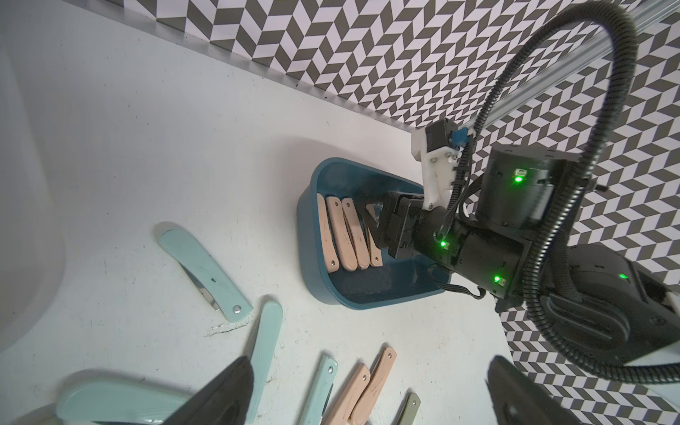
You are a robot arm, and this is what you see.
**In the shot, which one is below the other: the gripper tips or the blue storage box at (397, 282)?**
the gripper tips

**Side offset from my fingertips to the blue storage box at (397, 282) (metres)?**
right by 0.063

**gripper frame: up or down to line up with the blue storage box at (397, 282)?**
down

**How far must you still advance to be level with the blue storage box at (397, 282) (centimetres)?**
25.2

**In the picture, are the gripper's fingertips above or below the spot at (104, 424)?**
above

